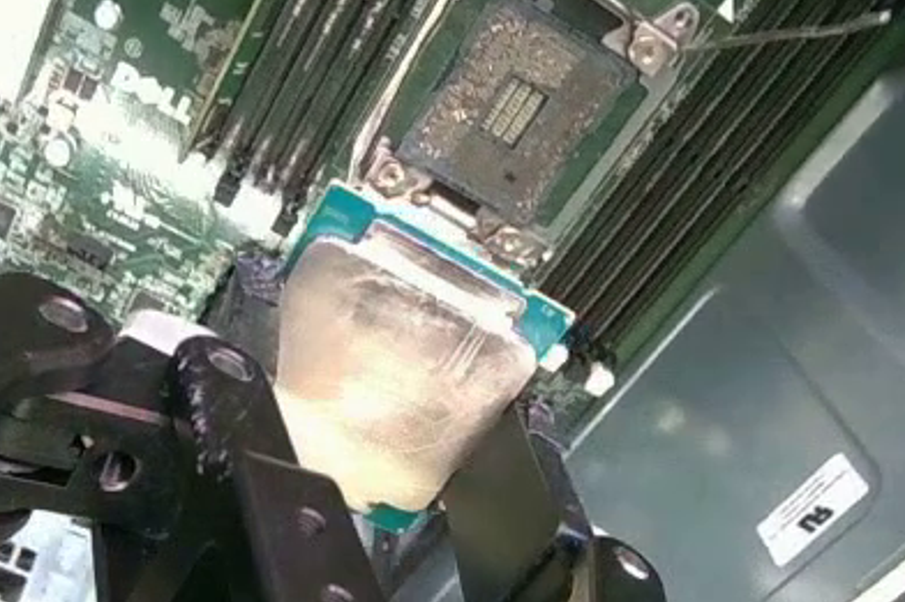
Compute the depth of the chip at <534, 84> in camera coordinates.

The depth is 10.9 inches.

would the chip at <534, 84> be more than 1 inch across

yes

